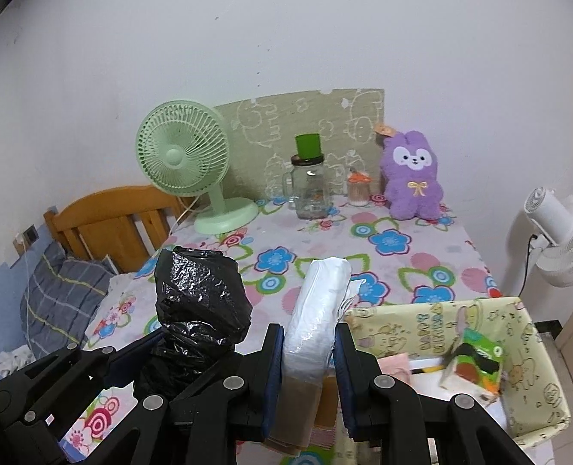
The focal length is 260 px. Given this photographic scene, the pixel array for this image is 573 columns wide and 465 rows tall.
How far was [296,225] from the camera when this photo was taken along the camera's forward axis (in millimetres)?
589

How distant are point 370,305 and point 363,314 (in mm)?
141

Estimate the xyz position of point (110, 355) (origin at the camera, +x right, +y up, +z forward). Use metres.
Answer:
(-0.095, -0.060, 0.106)

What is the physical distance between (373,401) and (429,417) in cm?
1.9

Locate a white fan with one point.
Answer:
(567,238)

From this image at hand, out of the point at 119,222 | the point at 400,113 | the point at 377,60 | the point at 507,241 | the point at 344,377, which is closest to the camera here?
the point at 344,377

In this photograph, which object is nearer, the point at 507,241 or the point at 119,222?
the point at 507,241

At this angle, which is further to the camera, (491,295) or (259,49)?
(259,49)

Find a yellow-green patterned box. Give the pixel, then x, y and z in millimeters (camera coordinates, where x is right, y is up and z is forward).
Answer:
(519, 336), at (230, -95, 169)

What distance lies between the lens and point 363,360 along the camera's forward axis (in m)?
0.09

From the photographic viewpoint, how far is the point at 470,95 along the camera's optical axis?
48.0cm

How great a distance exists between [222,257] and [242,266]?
366mm

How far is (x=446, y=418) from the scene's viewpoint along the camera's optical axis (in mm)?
53

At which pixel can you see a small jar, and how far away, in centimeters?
(359,188), 59.9 centimeters

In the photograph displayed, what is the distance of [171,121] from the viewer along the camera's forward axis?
44.9 cm

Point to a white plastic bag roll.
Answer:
(316, 314)

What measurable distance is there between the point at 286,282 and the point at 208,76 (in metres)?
0.57

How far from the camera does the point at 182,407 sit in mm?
65

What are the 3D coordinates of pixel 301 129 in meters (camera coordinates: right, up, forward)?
(0.033, 0.264, 0.638)

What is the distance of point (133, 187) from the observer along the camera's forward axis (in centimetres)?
78.0

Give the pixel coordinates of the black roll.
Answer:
(199,297)

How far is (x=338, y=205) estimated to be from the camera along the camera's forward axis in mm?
644
